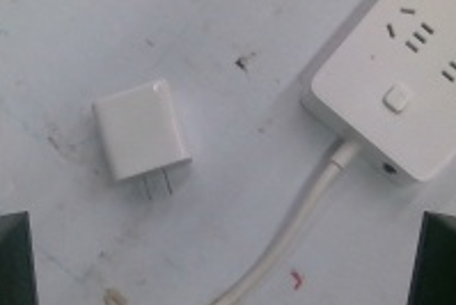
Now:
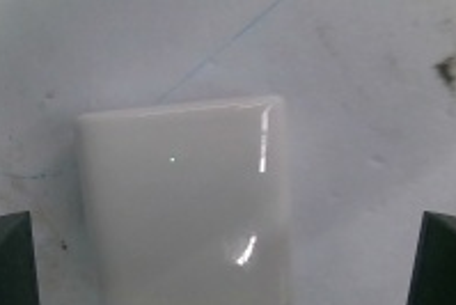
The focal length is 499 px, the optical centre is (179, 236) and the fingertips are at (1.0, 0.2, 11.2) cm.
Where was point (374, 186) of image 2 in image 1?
[224, 116]
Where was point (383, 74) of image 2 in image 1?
[215, 70]
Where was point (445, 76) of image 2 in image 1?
[240, 65]
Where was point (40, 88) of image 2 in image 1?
[77, 106]
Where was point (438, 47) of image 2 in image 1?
[234, 55]
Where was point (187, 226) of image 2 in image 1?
[139, 133]
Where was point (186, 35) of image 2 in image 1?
[132, 73]
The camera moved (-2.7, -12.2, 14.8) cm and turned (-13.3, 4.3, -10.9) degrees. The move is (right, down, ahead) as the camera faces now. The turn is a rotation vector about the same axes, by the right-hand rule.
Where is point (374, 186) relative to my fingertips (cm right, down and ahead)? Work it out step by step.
Match in image 1: (224, 116)
Lens distortion: small
Corrected for the turn = (224, 116) rotated by (13.3, -4.3, 10.9) degrees = (224, -6)
Disparity in y = -6 − 186 = -192 px
Pixels from centre = -6 − 236 = -242 px
Depth = (focal length × move down − pixels from centre × move ahead) / disparity = (499 × (-12.2) − (-242) × 14.8) / (-192) = (-6087.8 − (-3581.6)) / (-192) = -2506.2 / (-192) = 13.1 cm
Right of the camera = (x − centre x) × depth / focal length = (374 − 179) × 13.1 / 499 = 5.1 cm
Down from the camera = (y − centre y) × depth / focal length = (186 − 236) × 13.1 / 499 = -1.3 cm
From the fingertips = (right, down, depth) − fingertips = (5.1, -1.3, 13.1) − (1.0, 0.2, 11.2) = (4.1, -1.5, 1.9) cm
Between the fingers? no
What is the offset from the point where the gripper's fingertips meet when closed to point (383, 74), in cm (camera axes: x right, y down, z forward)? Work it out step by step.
Match in image 1: (215, 70)
Lens distortion: small
Corrected for the turn = (215, 70) rotated by (13.3, -4.3, 10.9) degrees = (225, -62)
Disparity in x = 225 − 383 = -158 px
Pixels from centre = 225 − 179 = 46 px
Depth = (focal length × move right − pixels from centre × move ahead) / disparity = (499 × (-2.7) − 46 × 14.8) / (-158) = (-1347.3 − 680.8) / (-158) = -2028.1 / (-158) = 12.8 cm
Right of the camera = (x − centre x) × depth / focal length = (383 − 179) × 12.8 / 499 = 5.2 cm
Down from the camera = (y − centre y) × depth / focal length = (74 − 236) × 12.8 / 499 = -4.2 cm
From the fingertips = (right, down, depth) − fingertips = (5.2, -4.2, 12.8) − (1.0, 0.2, 11.2) = (4.2, -4.4, 1.6) cm
Between the fingers? no
